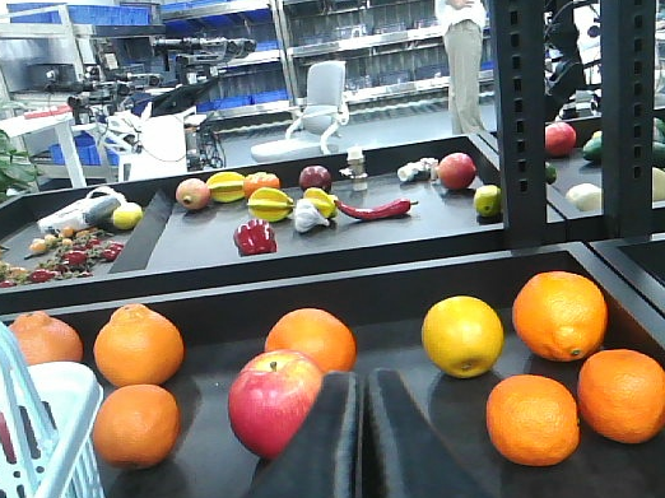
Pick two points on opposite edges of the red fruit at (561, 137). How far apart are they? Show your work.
True span ≈ 8.0 cm
Opposite edges: (561, 121), (561, 156)
Span in the image = 156 - 121 = 35 px
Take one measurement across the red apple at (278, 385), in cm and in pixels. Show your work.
True span ≈ 9.5 cm
Opposite edges: (240, 442), (301, 352)
Span in the image = √((301 - 240)² + (442 - 352)²) = 109 px
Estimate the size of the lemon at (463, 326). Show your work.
True span ≈ 8.5 cm
Opposite edges: (463, 296), (463, 377)
Span in the image = 377 - 296 = 81 px
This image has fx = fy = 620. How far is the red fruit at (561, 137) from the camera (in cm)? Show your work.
Depth = focal length × true span / span in the image = 620 × 8.0 / 35 = 141.7 cm
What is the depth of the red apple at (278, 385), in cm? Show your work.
Depth = focal length × true span / span in the image = 620 × 9.5 / 109 = 54.0 cm
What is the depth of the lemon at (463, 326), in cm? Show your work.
Depth = focal length × true span / span in the image = 620 × 8.5 / 81 = 65.1 cm
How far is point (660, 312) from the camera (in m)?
0.60
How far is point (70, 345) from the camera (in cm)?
75.8
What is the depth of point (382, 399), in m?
0.10
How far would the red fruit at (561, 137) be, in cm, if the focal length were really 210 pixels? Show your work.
Depth = focal length × true span / span in the image = 210 × 8.0 / 35 = 48.0 cm
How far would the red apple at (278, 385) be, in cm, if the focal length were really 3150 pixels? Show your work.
Depth = focal length × true span / span in the image = 3150 × 9.5 / 109 = 274.5 cm
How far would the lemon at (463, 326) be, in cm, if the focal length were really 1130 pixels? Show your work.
Depth = focal length × true span / span in the image = 1130 × 8.5 / 81 = 118.6 cm
